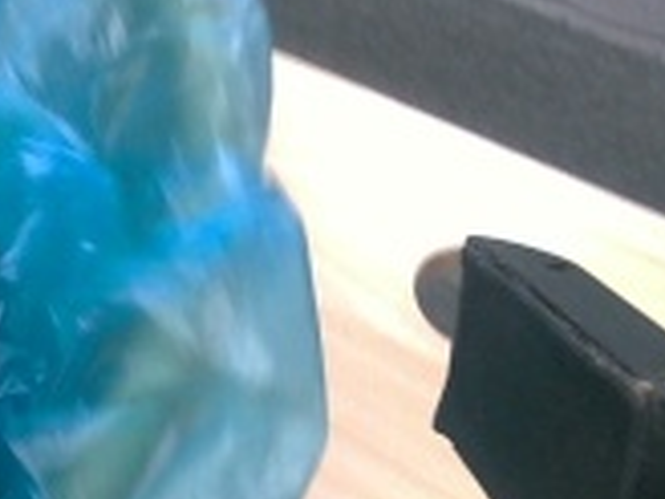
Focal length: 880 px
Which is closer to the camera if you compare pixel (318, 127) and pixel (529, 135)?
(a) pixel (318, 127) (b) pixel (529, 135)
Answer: a
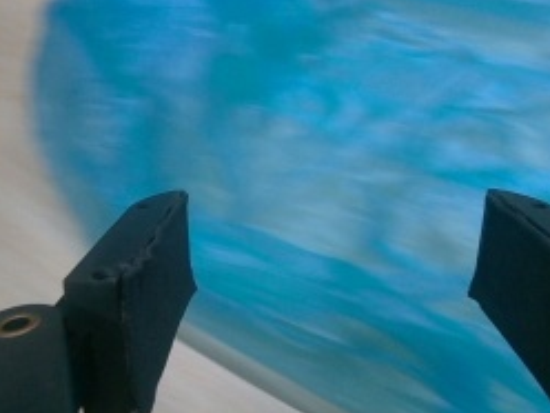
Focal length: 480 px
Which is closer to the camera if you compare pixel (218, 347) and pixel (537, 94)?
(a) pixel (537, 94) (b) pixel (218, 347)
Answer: b
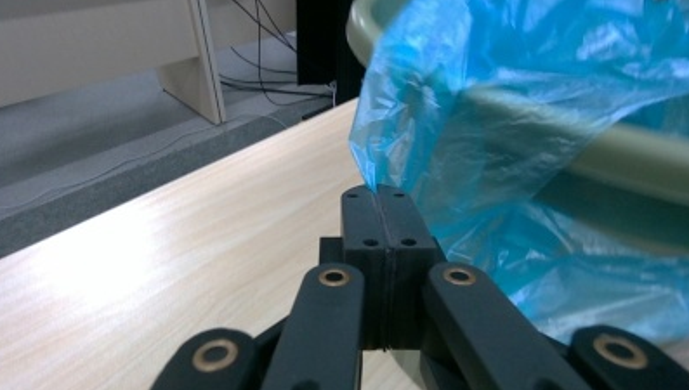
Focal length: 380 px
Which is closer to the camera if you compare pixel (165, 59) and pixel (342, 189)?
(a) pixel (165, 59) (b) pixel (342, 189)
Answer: b
